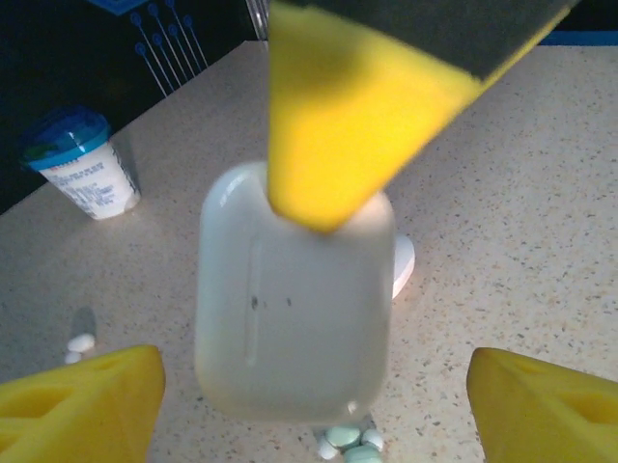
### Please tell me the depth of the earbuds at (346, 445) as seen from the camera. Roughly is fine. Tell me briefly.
From the viewpoint of this photo, the earbuds at (346, 445) is 22 cm away.

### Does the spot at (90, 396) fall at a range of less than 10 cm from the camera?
Yes

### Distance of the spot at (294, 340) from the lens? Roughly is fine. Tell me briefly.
The z-distance from the camera to the spot at (294, 340) is 8 cm.

